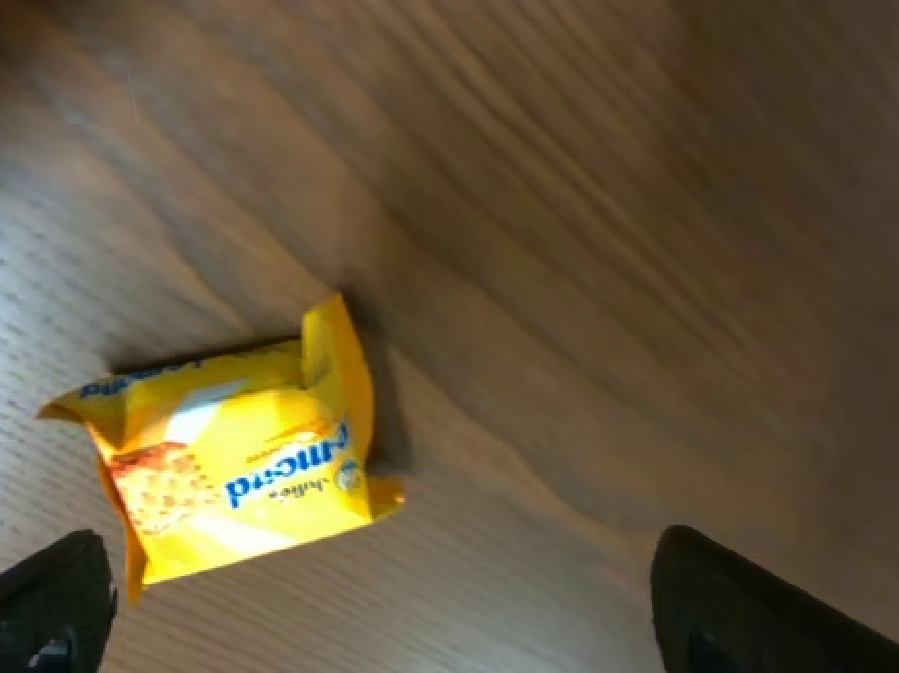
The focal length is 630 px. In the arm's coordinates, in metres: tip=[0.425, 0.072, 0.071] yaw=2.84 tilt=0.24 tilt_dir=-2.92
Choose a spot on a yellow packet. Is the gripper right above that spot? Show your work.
Yellow packet: pixel (232, 434)
Where the gripper would land: (323, 427)
Error right in the picture ≈ -0.020 m
Error up in the picture ≈ 0.000 m
Picture right, in the arm's axes = (cos(yaw), sin(yaw)) = (cos(2.84), sin(2.84)) = (-0.955, 0.297)
Picture up, in the arm's axes = (-sin(yaw), cos(yaw)) = (-0.297, -0.955)
Move = error right × picture right + error up × picture up = -0.020 × (-0.955, 0.297) + 0.000 × (-0.297, -0.955) = (0.019, -0.006) m
Goal = tip + move = (0.425, 0.072) + (0.019, -0.006) = (0.444, 0.066) m
Length of the move = √(0.019² + (-0.006)²) = 0.01992 m
Lined up (within 0.02 m)? 0.01992 < 0.02, so yes
